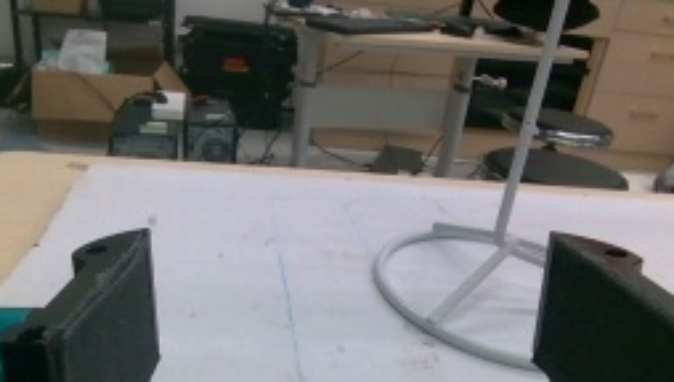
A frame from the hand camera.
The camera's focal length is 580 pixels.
What's the depth of the point at x=447, y=141 in this frame?
Options: 27.2 ft | 14.0 ft | 3.7 ft | 7.2 ft
=> 7.2 ft
Give me the range from the camera to the point at x=372, y=136.
Options: 9.2 ft | 13.1 ft | 18.6 ft | 6.5 ft
=> 9.2 ft
Compute the depth of the point at x=447, y=279 in camera coordinates.
Options: 0.6 ft | 1.8 ft | 3.1 ft | 1.1 ft
=> 1.1 ft
What distance separates the point at x=439, y=99 from the camera?
Options: 18.9 ft | 7.2 ft | 11.7 ft
=> 7.2 ft
How far does the camera sit from the point at x=295, y=348?
Options: 0.8 ft | 1.2 ft
=> 0.8 ft
distance camera the point at x=264, y=149
Options: 4.4 ft | 16.3 ft | 8.4 ft | 2.3 ft
=> 8.4 ft
